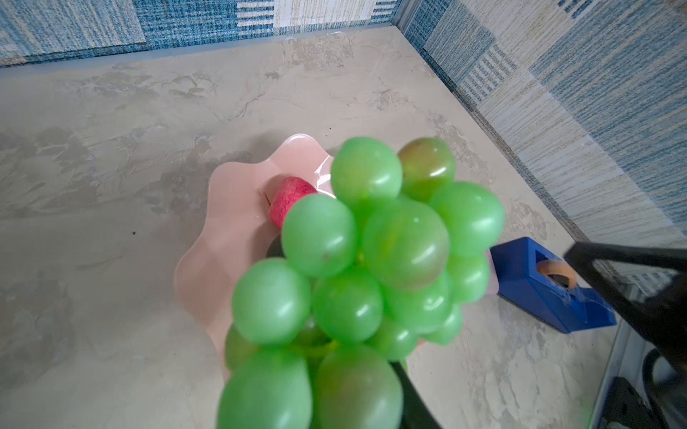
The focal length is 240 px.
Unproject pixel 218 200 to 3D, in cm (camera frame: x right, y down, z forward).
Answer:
(-10.6, -0.6, 22.8)

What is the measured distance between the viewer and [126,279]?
230mm

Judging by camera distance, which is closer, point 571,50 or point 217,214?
point 217,214

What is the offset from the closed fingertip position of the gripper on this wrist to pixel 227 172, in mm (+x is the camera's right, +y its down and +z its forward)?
(-99, -83, 139)

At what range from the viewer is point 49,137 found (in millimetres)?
259

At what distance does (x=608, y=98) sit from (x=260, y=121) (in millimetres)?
573

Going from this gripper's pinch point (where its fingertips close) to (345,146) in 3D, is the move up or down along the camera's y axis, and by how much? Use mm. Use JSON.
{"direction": "up", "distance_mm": 68}

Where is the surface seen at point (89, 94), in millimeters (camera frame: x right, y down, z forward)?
(-292, -128, 291)

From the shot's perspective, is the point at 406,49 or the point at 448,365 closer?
the point at 448,365

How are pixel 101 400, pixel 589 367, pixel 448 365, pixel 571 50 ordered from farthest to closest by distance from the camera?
1. pixel 571 50
2. pixel 589 367
3. pixel 448 365
4. pixel 101 400

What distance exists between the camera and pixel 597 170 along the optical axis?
443mm

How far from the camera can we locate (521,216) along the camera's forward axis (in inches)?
17.33

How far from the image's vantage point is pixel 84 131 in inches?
10.72

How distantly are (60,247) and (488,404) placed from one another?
0.482 meters

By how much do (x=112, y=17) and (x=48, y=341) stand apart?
14.26 inches

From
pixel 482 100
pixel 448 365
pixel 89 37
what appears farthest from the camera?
pixel 482 100

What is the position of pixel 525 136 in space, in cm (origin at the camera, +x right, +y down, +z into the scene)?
(41.6, -14.2, 51.2)

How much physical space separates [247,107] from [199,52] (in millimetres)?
117

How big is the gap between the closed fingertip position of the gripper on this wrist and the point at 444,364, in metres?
0.270

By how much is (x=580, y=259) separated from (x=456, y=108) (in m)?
0.432

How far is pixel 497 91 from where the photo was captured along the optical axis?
20.61 inches

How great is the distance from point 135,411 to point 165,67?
0.377 m

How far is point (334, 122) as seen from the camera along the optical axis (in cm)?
39.3

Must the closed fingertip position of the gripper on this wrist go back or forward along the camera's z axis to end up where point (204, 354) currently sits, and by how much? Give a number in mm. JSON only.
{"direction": "forward", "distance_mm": 131}

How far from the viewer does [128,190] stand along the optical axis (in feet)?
0.858

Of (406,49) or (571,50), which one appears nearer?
(571,50)

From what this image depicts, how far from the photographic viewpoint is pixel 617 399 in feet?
1.111
